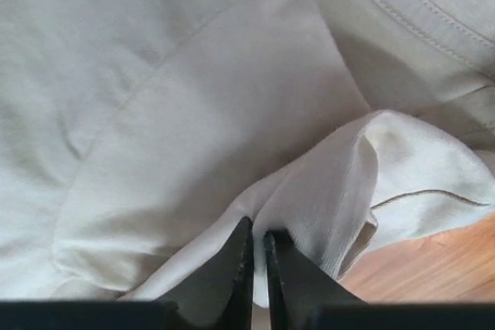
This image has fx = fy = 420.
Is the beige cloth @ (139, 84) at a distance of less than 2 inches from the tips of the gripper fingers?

no

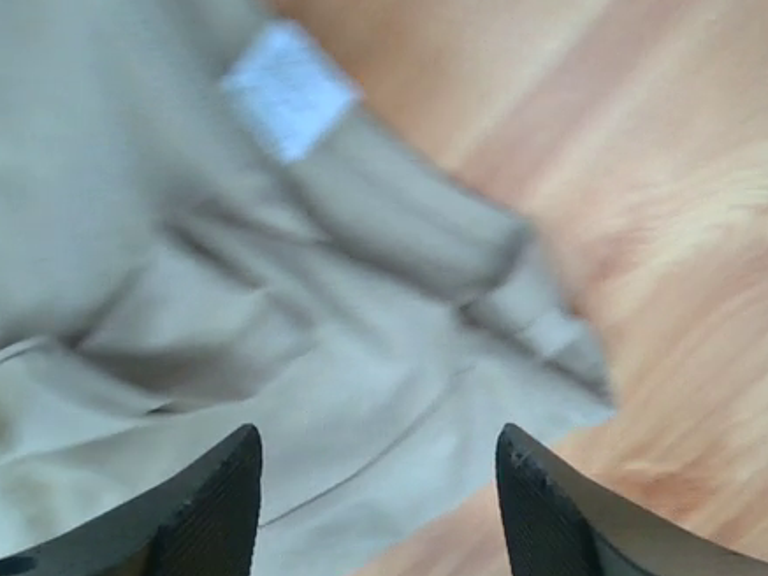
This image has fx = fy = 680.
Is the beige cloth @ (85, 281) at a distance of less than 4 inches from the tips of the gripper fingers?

no

